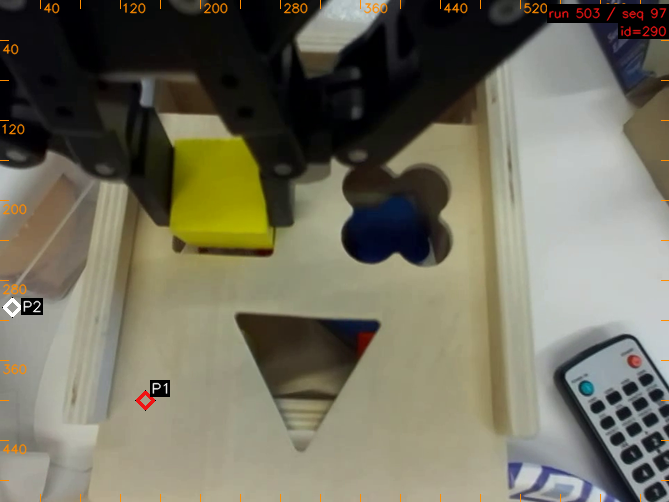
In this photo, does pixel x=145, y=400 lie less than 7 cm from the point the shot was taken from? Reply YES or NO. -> NO.
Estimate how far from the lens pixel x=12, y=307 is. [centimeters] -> About 29.1 cm.
